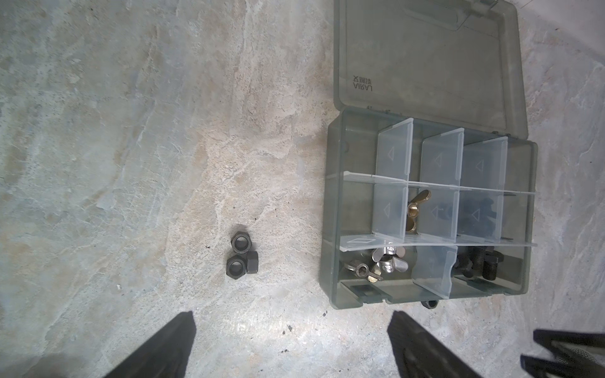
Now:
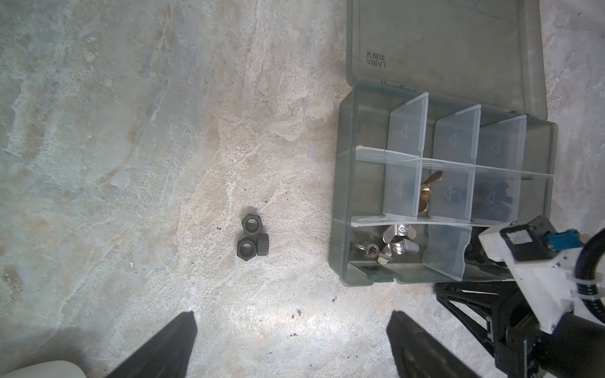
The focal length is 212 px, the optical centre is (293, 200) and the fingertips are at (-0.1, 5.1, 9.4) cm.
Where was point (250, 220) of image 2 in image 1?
[240, 238]
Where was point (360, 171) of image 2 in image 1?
[348, 189]
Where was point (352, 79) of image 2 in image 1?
[340, 105]
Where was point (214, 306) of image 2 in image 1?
[203, 325]
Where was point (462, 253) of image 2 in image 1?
[448, 271]
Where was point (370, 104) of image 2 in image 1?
[358, 125]
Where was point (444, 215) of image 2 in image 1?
[432, 233]
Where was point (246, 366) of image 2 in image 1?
out of view
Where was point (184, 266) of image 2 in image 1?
[172, 287]
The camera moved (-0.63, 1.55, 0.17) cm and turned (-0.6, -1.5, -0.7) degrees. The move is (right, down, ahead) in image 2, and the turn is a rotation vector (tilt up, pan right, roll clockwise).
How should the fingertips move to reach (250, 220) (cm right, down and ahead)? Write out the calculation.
In image 1: (240, 238)
Lens distortion: small, but non-square pixels can throw off triangulation
Depth ≈ 23.7 cm
Right of the camera ≈ -4.7 cm
Down from the camera ≈ 2.1 cm
From the fingertips = (right, down, depth) - fingertips = (-4.7, 2.1, 23.7) - (-0.1, 5.1, 9.4) = (-4.6, -3.0, 14.3) cm
Would the fingertips close on that exact spot? no
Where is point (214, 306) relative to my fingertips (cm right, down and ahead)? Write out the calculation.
In image 1: (203, 325)
Lens distortion: small, but non-square pixels can throw off triangulation
Depth ≈ 23.2 cm
Right of the camera ≈ -8.6 cm
Down from the camera ≈ 10.8 cm
From the fingertips = (right, down, depth) - fingertips = (-8.6, 10.8, 23.2) - (-0.1, 5.1, 9.4) = (-8.5, 5.7, 13.8) cm
Would the fingertips close on that exact spot? no
